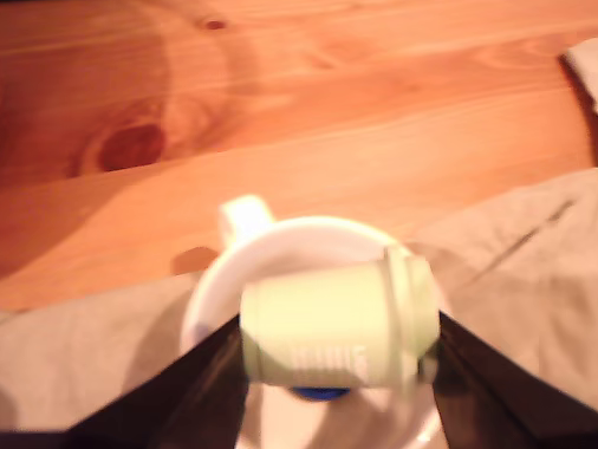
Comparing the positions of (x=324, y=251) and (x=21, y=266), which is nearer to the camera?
(x=324, y=251)

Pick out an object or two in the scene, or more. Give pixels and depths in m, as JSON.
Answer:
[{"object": "capsule", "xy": [340, 324], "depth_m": 0.110}, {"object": "table", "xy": [324, 75], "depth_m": 0.320}]

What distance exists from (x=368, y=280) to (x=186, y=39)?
0.847 ft

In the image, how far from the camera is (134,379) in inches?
8.76

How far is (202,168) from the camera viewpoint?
11.08 inches

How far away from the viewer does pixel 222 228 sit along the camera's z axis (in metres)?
0.201

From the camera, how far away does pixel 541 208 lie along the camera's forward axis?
0.895ft

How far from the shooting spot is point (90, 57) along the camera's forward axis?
31.1 cm

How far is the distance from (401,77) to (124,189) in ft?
0.575

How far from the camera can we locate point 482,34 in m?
0.348

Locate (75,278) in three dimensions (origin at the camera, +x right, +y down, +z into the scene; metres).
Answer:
(-0.102, 0.024, 0.248)

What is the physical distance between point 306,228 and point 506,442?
108 millimetres

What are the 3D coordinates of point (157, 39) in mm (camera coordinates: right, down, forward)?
(-85, -112, 322)

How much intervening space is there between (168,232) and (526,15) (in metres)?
0.282

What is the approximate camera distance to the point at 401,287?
10.8 centimetres

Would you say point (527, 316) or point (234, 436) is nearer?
point (234, 436)

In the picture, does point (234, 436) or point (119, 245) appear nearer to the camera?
point (234, 436)

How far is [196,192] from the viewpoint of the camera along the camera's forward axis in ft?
0.901
